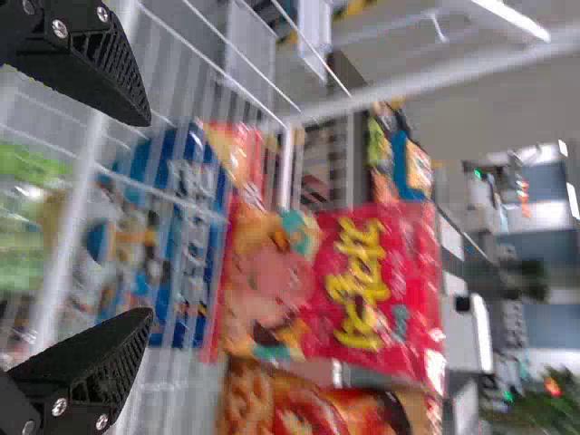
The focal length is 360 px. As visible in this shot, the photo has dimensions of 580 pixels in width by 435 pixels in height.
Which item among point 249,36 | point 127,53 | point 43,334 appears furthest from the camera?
point 249,36

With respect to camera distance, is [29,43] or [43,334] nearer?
[29,43]

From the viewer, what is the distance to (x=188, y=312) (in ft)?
1.300

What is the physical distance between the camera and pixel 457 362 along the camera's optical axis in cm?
343.0

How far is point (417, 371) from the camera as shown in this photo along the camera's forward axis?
283 millimetres

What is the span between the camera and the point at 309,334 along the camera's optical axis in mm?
315

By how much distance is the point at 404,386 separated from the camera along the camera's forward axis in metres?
0.315

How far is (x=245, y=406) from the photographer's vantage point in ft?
1.041

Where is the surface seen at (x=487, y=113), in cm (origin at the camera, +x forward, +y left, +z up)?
(156.7, -85.4, 45.1)

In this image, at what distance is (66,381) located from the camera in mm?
95

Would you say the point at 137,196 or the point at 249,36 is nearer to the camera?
the point at 137,196

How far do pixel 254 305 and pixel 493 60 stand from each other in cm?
35.8

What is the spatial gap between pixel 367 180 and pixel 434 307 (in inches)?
37.21

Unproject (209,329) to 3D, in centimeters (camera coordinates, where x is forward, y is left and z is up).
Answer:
(34.8, 8.2, -11.2)

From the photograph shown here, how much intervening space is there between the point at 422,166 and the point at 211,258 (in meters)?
1.199

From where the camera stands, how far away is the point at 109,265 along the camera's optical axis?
0.417 m

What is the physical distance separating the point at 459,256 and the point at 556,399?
2.959 m

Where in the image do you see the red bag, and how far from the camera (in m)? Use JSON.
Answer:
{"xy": [353, 282], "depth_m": 0.313}
